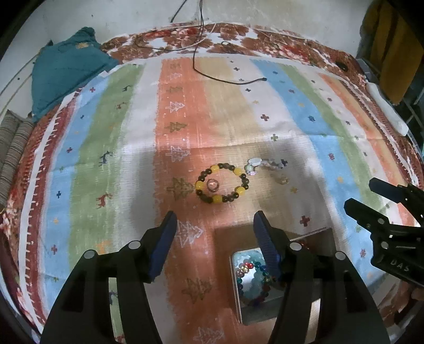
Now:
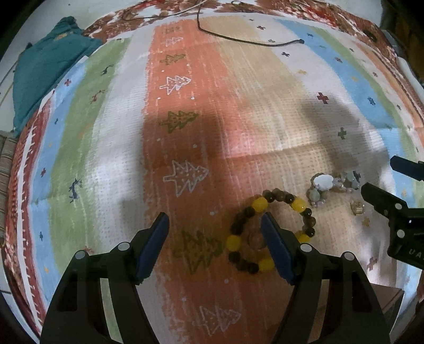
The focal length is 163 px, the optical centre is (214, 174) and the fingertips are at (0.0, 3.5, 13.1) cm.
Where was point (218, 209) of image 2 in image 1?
[193, 169]
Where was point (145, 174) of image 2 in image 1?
[155, 151]
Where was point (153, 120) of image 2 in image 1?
[161, 125]
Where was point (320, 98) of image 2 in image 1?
[262, 118]
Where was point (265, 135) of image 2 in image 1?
[222, 137]
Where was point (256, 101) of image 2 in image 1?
[220, 120]
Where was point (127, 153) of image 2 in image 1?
[145, 140]
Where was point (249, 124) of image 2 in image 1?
[214, 131]
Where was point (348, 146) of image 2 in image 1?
[279, 144]
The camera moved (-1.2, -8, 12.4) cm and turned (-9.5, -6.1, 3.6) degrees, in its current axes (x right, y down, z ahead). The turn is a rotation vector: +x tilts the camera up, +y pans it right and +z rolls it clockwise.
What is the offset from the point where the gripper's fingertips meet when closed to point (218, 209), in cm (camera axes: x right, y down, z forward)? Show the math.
Same point in image 1: (193, 169)
Lens distortion: small
Corrected for the turn = (193, 169) rotated by (9.5, 6.1, -3.6) degrees = (209, 143)
Parallax in y = 143 − 209 = -66 px
Pixels from centre = 143 − 174 = -31 px
Depth = (focal length × move down − pixels from centre × move ahead) / parallax = (163 × (-8) − (-31) × 12.4) / (-66) = (-1304 − (-384.4)) / (-66) = -919.6 / (-66) = 13.9 cm
Right of the camera = (x − centre x) × depth / focal length = (218 − 214) × 13.9 / 163 = 0.3 cm
Down from the camera = (y − centre y) × depth / focal length = (209 − 174) × 13.9 / 163 = 3.0 cm
From the fingertips = (right, down, depth) − fingertips = (0.3, 3.0, 13.9) − (0.0, 3.5, 13.1) = (0.3, -0.5, 0.8) cm
Would the fingertips close on that exact spot? maybe
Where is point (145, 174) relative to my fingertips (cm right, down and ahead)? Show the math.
Same point in image 1: (155, 151)
Lens distortion: small
Corrected for the turn = (155, 151) rotated by (9.5, 6.1, -3.6) degrees = (170, 127)
Parallax in y = 127 − 174 = -47 px
Pixels from centre = 127 − 174 = -47 px
Depth = (focal length × move down − pixels from centre × move ahead) / parallax = (163 × (-8) − (-47) × 12.4) / (-47) = (-1304 − (-582.8)) / (-47) = -721.2 / (-47) = 15.3 cm
Right of the camera ≈ -6.9 cm
Down from the camera ≈ 0.0 cm
From the fingertips = (right, down, depth) − fingertips = (-6.9, 0.0, 15.3) − (0.0, 3.5, 13.1) = (-6.9, -3.5, 2.2) cm
Would the fingertips close on that exact spot? no
